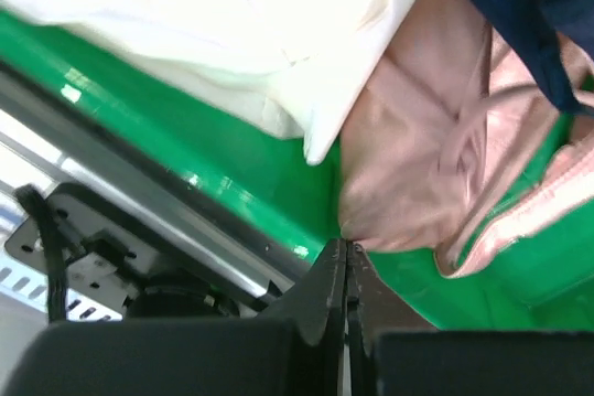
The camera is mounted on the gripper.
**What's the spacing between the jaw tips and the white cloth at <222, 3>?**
0.087 metres, roughly.

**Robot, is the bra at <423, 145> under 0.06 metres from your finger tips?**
yes

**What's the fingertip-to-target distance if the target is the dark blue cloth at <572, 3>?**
My estimate: 0.097 metres.

